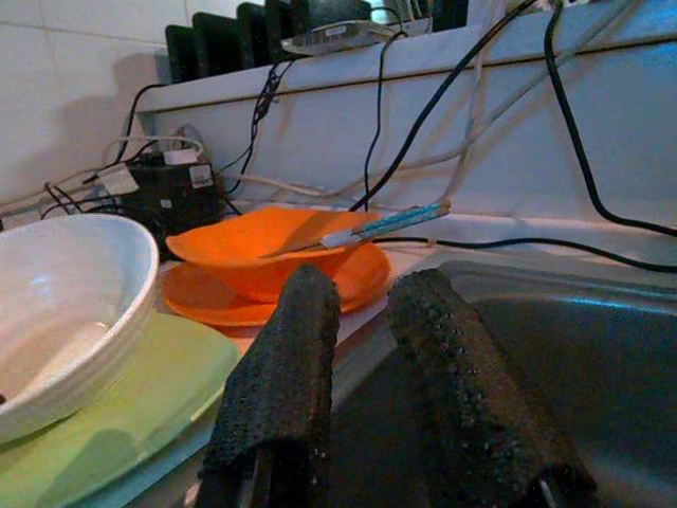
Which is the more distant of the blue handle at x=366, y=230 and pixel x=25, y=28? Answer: pixel x=25, y=28
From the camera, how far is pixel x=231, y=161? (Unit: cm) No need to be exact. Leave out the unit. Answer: 67
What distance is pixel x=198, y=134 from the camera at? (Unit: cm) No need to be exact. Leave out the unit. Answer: 71
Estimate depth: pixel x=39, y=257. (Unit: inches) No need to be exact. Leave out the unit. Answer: 11
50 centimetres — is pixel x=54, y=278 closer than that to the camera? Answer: Yes.
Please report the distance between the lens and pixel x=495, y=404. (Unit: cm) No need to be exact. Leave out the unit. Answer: 6
